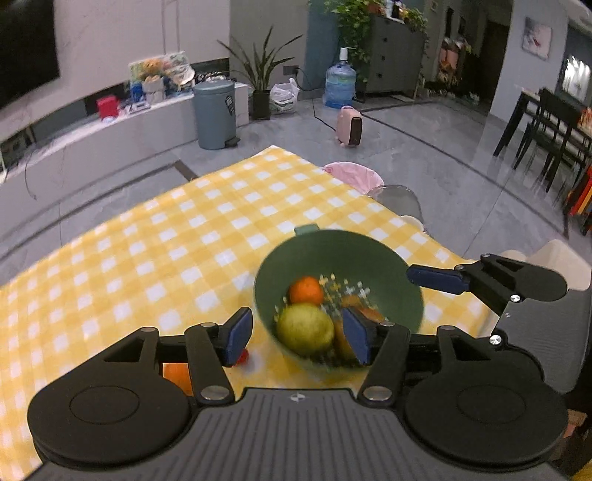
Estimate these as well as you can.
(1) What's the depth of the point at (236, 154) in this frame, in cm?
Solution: Maybe 154.8 centimeters.
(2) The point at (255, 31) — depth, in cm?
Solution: It's 162.9 centimeters away.
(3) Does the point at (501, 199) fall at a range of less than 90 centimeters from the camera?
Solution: No
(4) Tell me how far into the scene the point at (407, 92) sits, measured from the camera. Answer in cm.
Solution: Roughly 292.5 centimeters from the viewpoint.
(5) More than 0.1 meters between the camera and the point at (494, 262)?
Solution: Yes
